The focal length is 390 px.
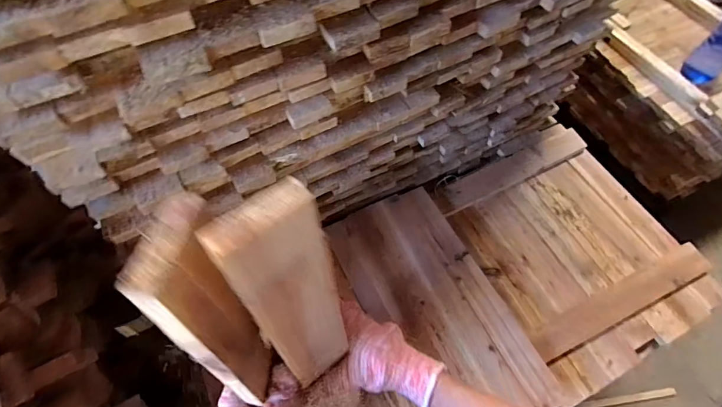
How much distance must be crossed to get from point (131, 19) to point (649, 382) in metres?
1.635

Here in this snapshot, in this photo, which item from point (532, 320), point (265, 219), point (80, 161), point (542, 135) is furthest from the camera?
point (542, 135)

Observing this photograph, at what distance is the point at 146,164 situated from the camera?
529 millimetres

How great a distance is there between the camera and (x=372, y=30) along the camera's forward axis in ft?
1.578

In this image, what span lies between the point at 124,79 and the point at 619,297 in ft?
3.066

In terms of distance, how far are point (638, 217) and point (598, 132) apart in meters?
0.706

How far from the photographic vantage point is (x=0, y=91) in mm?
378

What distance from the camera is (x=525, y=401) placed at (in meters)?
0.681

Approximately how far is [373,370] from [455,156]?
0.608 meters

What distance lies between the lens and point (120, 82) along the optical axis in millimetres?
436

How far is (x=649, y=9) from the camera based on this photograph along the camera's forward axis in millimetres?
1413

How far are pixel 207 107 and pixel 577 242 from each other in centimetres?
79.3

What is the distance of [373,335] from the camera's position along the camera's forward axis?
435 mm

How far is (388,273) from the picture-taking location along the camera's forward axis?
81.4cm

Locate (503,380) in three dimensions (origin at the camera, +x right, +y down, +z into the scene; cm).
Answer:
(25.3, 31.4, 70.2)

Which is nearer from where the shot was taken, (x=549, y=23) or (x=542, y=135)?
(x=549, y=23)

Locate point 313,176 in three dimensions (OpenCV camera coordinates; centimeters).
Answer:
(-8.6, -4.8, 70.2)

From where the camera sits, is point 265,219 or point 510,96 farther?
point 510,96

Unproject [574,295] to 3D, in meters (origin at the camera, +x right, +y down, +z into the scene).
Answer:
(0.439, 0.190, 0.813)

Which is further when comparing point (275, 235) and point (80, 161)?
point (80, 161)

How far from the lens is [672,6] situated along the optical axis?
1.390 m

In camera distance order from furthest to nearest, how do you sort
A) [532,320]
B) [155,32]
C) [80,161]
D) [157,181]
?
[532,320] → [157,181] → [80,161] → [155,32]

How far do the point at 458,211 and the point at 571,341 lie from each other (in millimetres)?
334
